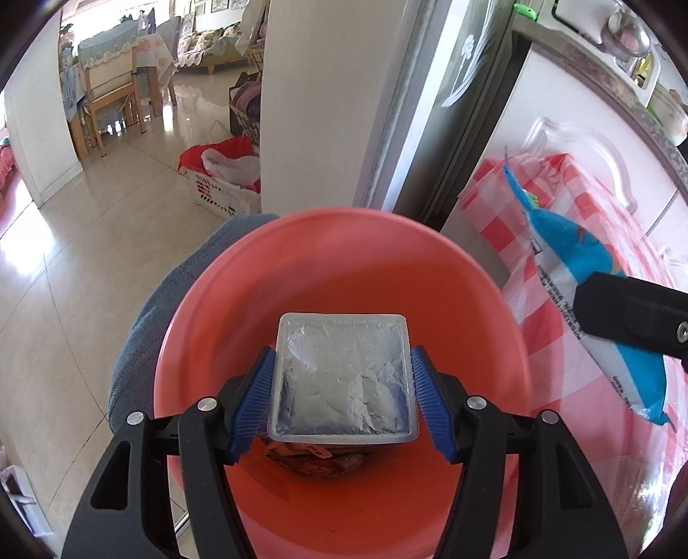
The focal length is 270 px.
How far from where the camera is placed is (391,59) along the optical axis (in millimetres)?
149

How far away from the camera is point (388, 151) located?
0.681 ft

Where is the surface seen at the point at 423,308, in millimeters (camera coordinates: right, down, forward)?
(66, 21, 218)

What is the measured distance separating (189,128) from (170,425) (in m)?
1.858

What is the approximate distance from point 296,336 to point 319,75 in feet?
0.863

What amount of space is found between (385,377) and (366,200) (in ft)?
0.639

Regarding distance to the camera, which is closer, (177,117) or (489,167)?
(489,167)

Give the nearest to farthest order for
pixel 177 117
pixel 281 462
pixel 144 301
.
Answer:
pixel 281 462
pixel 144 301
pixel 177 117

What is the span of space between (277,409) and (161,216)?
1037 mm

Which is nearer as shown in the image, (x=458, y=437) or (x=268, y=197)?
(x=458, y=437)

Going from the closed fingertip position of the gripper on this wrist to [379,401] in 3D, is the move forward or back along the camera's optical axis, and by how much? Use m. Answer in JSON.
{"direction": "back", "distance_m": 0.030}

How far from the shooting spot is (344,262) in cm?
20.2

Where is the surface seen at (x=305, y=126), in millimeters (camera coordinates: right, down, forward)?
(-49, -190, 274)

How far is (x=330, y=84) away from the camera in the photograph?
0.211m

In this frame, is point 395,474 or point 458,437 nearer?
point 458,437

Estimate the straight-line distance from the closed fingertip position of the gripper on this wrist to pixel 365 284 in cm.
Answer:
10.0

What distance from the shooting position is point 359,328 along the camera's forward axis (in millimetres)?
121

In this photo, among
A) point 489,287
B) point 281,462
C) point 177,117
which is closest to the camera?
point 489,287

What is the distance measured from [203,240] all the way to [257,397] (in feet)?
2.793

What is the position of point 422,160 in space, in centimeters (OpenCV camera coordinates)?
(14.5, -23.5, 44.6)

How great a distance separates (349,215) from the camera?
172 mm

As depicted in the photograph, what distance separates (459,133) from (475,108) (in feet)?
0.291

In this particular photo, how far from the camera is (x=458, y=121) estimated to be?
47.7 cm

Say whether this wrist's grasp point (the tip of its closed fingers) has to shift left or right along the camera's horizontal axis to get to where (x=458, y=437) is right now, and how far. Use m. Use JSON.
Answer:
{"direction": "right", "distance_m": 0.033}

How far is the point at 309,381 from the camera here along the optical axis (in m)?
0.105

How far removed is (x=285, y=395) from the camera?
0.332ft

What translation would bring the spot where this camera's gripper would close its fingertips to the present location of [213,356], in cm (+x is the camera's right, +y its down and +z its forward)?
(-7.4, 0.6, 0.1)
